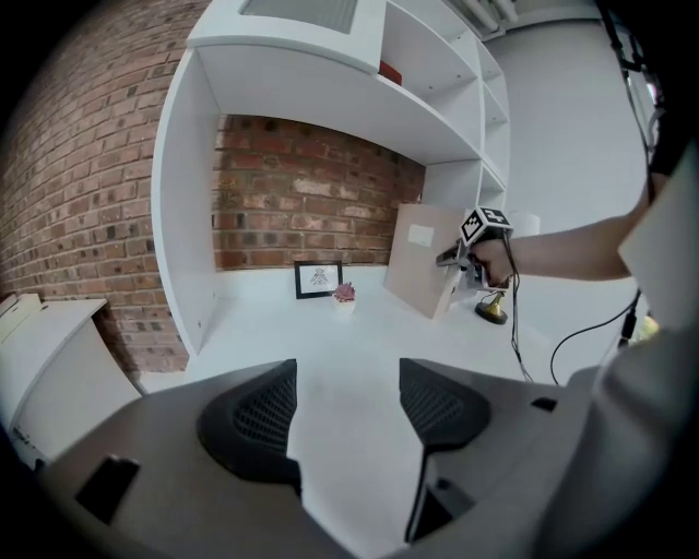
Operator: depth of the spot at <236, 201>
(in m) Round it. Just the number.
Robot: 0.40
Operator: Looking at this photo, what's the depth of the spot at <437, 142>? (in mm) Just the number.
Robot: 354
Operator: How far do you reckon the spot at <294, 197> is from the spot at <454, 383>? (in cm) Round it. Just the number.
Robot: 56
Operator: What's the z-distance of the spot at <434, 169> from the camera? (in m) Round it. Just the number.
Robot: 0.51
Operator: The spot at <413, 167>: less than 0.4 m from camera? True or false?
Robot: False
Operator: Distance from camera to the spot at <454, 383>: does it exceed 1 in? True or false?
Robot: True
